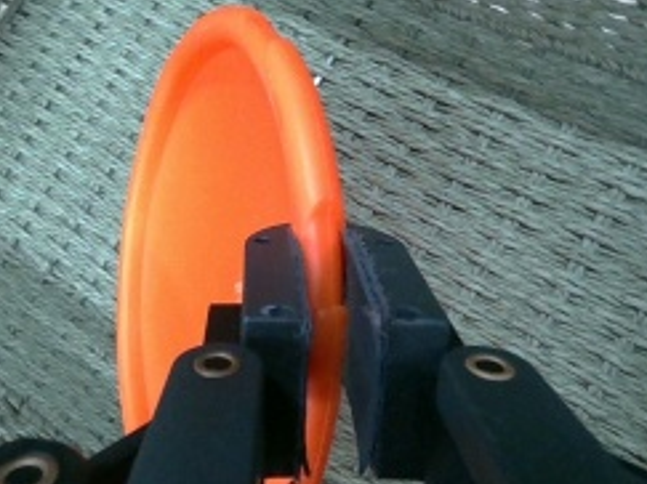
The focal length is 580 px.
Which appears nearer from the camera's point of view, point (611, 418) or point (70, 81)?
point (611, 418)

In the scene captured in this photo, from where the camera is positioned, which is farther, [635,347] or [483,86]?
[483,86]

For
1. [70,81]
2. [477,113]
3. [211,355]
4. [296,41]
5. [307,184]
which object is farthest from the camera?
[70,81]

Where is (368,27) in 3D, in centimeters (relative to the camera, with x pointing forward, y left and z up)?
(26.0, -2.0, 9.6)

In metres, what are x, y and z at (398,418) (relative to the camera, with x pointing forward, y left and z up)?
(0.078, -0.010, -0.023)

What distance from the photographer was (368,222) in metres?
0.244

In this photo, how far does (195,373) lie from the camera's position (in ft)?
0.221

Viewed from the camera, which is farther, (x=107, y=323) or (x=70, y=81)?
(x=70, y=81)

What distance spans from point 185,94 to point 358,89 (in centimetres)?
8.3

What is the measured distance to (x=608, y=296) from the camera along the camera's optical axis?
0.722 feet

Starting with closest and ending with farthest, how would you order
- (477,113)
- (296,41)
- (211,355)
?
(211,355) → (477,113) → (296,41)

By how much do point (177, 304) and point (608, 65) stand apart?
18.9 cm

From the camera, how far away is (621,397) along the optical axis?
212mm

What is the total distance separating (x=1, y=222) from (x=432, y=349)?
0.908 ft

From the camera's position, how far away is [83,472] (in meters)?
0.055

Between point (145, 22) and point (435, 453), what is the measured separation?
10.89 inches

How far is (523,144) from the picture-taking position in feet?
0.775

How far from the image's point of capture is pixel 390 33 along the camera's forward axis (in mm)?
257

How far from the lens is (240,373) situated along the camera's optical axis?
0.068 meters

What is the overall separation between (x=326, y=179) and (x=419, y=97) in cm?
16.1

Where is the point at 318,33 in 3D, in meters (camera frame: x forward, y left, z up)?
(0.265, 0.003, 0.096)

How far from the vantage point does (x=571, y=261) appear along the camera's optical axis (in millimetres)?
225

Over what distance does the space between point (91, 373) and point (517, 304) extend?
0.184 metres
